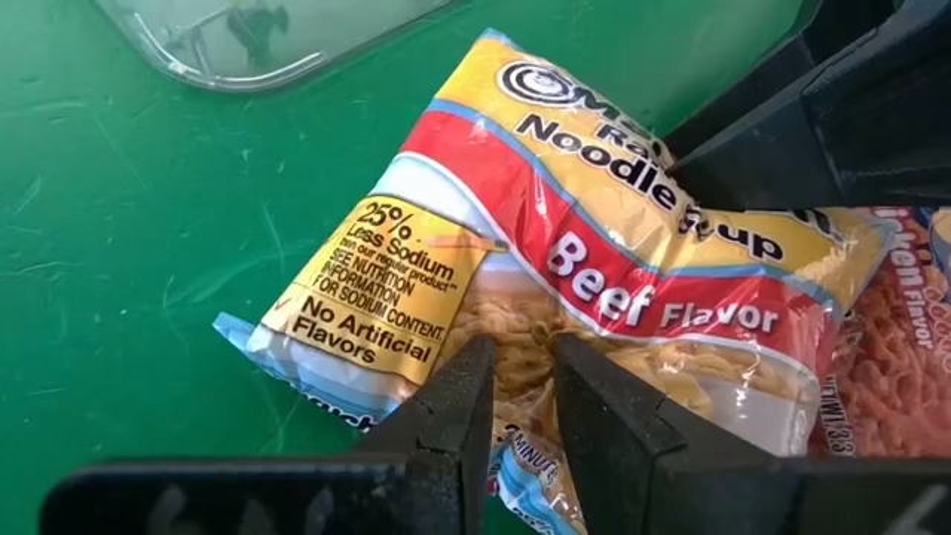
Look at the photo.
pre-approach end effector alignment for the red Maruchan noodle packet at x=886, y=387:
Right: 99 millimeters, down: 17 millimeters
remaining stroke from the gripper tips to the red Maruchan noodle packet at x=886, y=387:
14 millimeters
